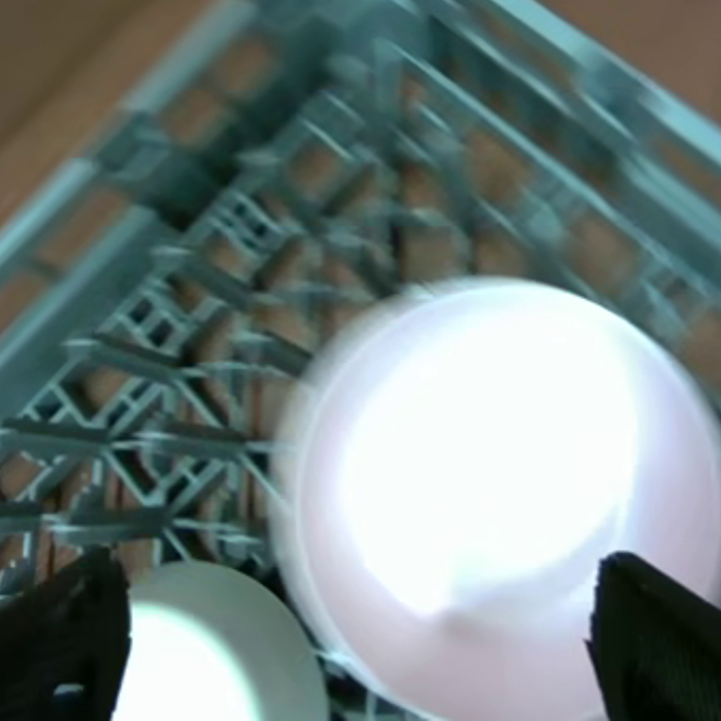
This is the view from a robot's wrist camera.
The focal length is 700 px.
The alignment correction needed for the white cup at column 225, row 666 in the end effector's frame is 4.7 centimeters to the left and 13.3 centimeters down.
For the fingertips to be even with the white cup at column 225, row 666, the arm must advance 9.7 centimeters.
